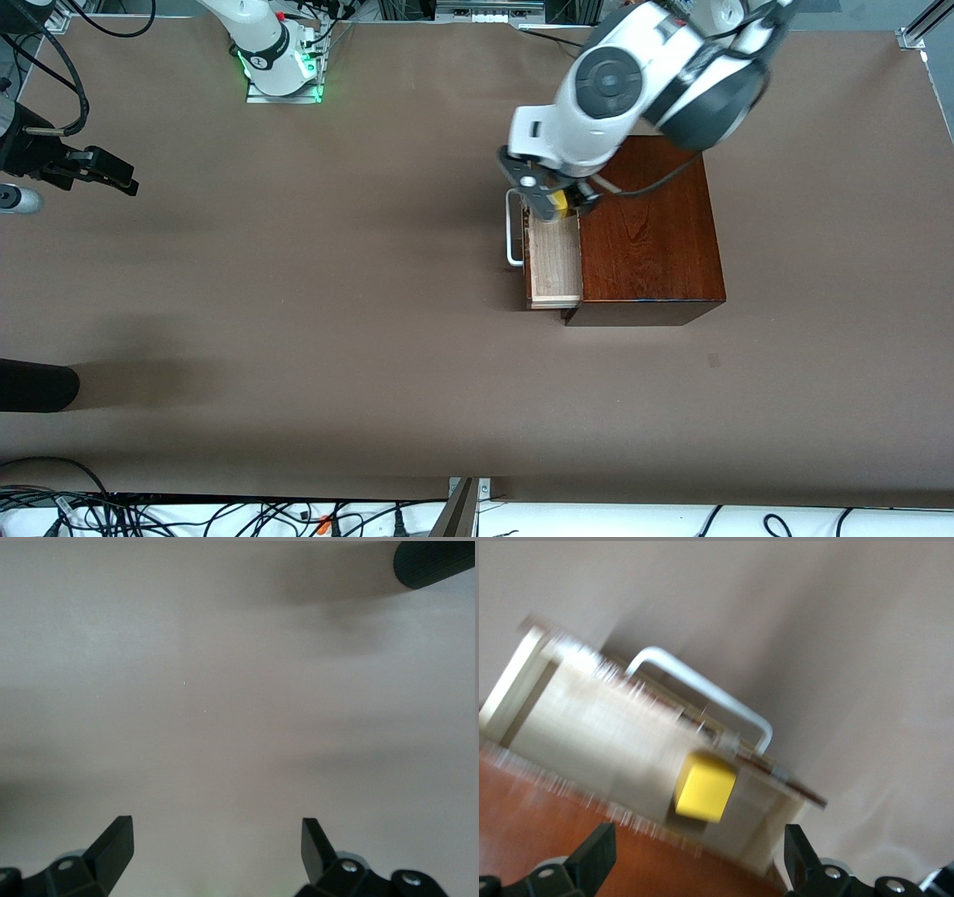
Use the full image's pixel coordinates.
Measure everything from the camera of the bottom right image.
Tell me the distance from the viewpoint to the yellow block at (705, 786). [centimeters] 30.5 cm.
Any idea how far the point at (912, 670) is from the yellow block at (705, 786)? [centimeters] 43.4 cm.
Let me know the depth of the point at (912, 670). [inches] 19.7 in.
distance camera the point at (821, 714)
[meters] 0.490 m.
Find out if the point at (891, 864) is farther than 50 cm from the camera Yes.
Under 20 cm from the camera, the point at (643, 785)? No.
